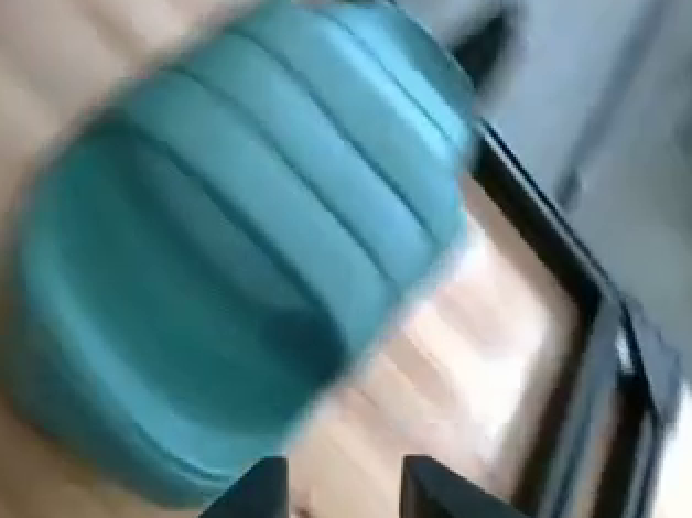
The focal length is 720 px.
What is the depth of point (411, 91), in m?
0.29
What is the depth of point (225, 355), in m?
0.19
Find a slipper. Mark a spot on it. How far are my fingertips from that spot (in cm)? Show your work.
Where the fingertips would meet: at (357, 486), depth ≈ 10.9 cm
Slipper: at (228, 243), depth ≈ 18.3 cm
Ahead = object depth − fingertip depth = 18.3 − 10.9 = 7.4 cm
Right of the fingertips ≈ -2.6 cm
Down from the fingertips ≈ -4.9 cm
Straight-line distance = √(ahead² + right² + down²) = √(7.4² + (-2.6)² + (-4.9)²) = 9.2 cm
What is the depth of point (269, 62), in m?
0.20
